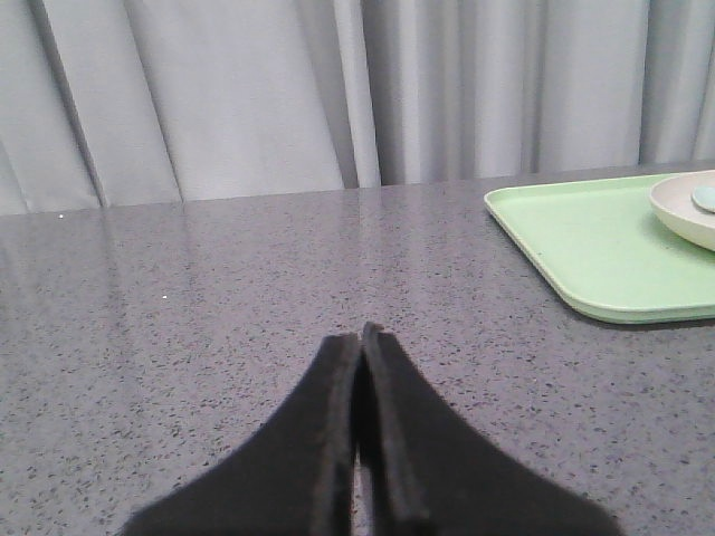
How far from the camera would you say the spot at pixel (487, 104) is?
approx. 62.9 cm
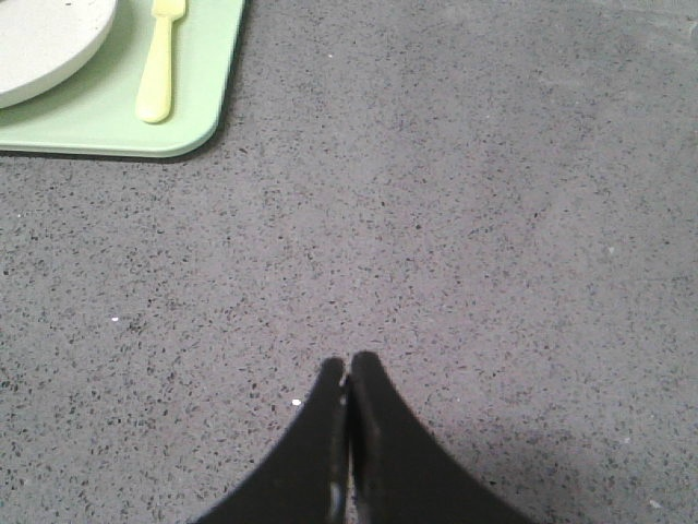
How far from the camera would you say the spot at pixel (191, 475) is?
approx. 24.2 cm
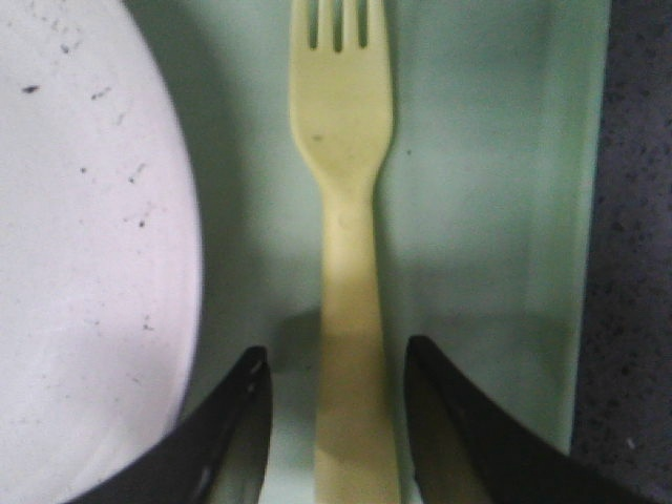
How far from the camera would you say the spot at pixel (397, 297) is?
approx. 12.7 cm
